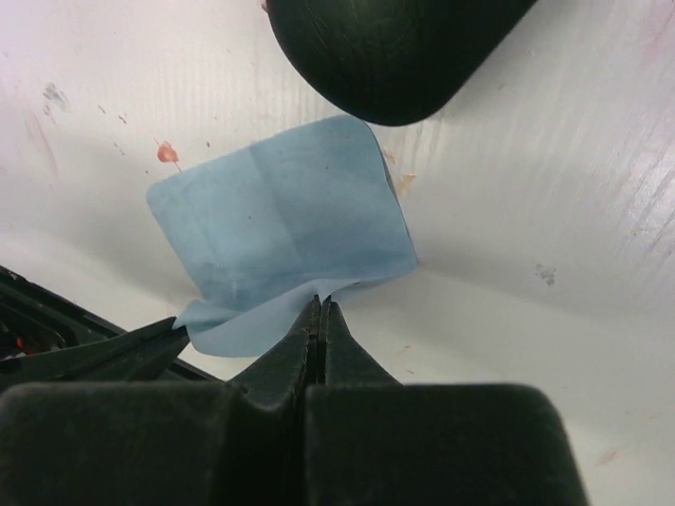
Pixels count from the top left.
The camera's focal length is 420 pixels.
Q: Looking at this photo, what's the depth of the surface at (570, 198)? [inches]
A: 5.1
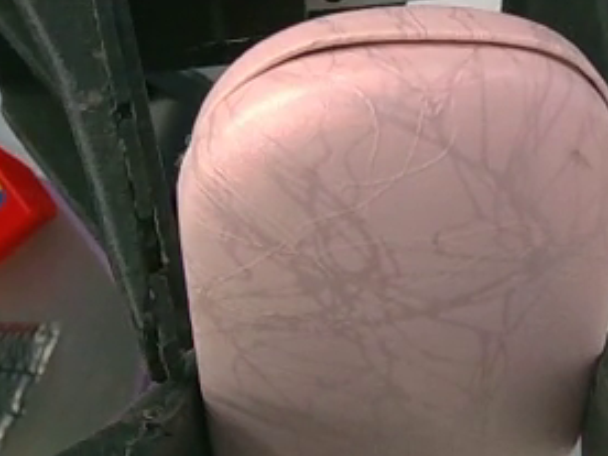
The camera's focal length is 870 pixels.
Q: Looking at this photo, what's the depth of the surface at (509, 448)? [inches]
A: 4.9
